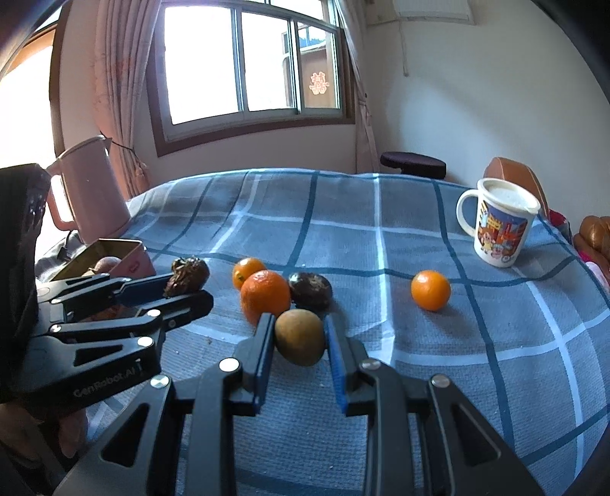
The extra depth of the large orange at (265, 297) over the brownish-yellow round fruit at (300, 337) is 0.07 m.
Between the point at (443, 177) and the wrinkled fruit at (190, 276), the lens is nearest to the wrinkled fruit at (190, 276).
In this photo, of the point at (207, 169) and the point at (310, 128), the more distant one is the point at (310, 128).
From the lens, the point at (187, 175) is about 1.14 m away.
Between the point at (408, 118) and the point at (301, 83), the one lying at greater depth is the point at (408, 118).
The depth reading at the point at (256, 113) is 1.35 m.
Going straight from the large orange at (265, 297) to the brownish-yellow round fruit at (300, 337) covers 0.08 m.
